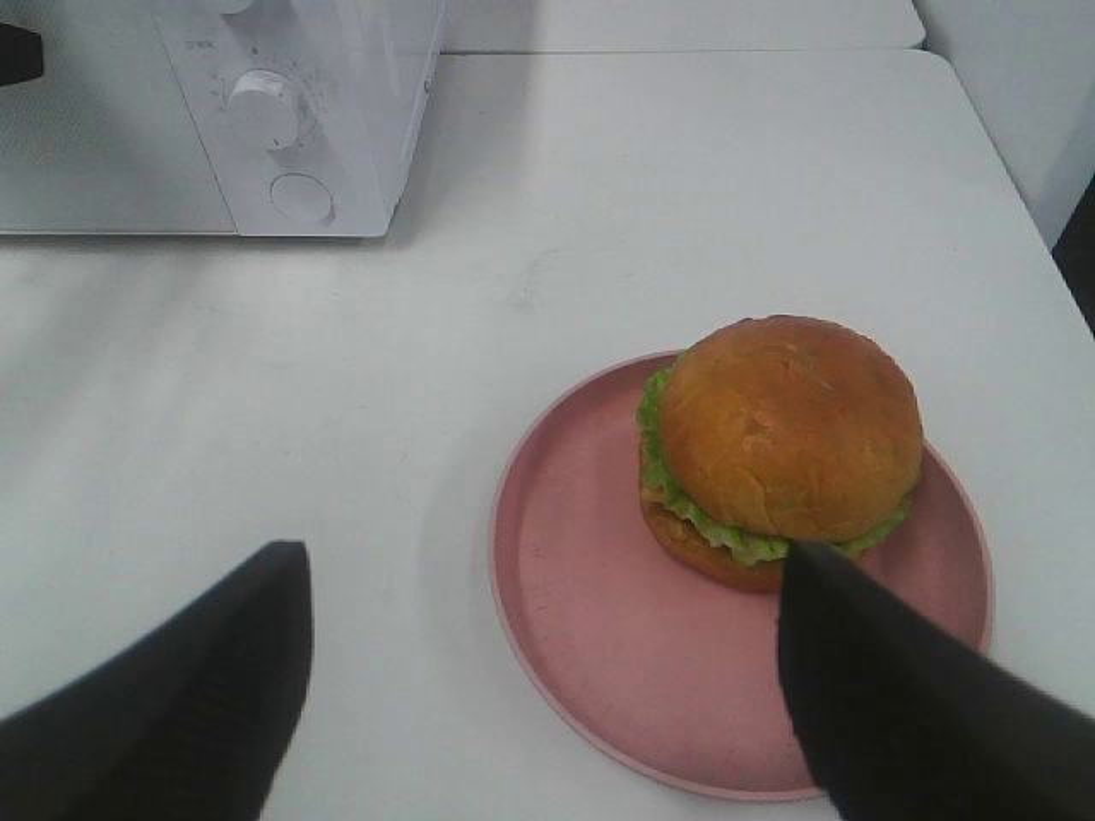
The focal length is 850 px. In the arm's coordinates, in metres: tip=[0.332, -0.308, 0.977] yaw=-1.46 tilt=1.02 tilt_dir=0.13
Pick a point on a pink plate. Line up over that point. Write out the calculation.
Pink plate: pixel (582, 584)
Where the gripper would land: below the image
Offset right in the image ≈ 0.013 m
Offset up in the image ≈ 0.108 m
Image right, in the arm's axes = (cos(yaw), sin(yaw)) = (cos(-1.46), sin(-1.46)) = (0.111, -0.994)
Image up, in the arm's axes = (-sin(yaw), cos(yaw)) = (0.994, 0.111)
Move = offset right · image right + offset up · image up = 0.013 · (0.111, -0.994) + 0.108 · (0.994, 0.111) = (0.109, -0.001) m
New position = tip + move = (0.332, -0.308) + (0.109, -0.001) = (0.441, -0.309) m
Distance to move = √(0.109² + (-0.001)²) = 0.109 m
Lined up already (within 0.02 m)? 0.109 ≥ 0.02, so no
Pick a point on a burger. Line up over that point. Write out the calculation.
Burger: pixel (787, 437)
Where the gripper would land: below the image
Offset right in the image ≈ 0.085 m
Offset up in the image ≈ 0.118 m
Image right, in the arm's axes = (cos(yaw), sin(yaw)) = (cos(-1.46), sin(-1.46)) = (0.111, -0.994)
Image up, in the arm's axes = (-sin(yaw), cos(yaw)) = (0.994, 0.111)
Move = offset right · image right + offset up · image up = 0.085 · (0.111, -0.994) + 0.118 · (0.994, 0.111) = (0.127, -0.071) m
New position = tip + move = (0.332, -0.308) + (0.127, -0.071) = (0.459, -0.379) m
Distance to move = √(0.127² + (-0.071)²) = 0.145 m
Lined up already (within 0.02 m)? 0.145 ≥ 0.02, so no
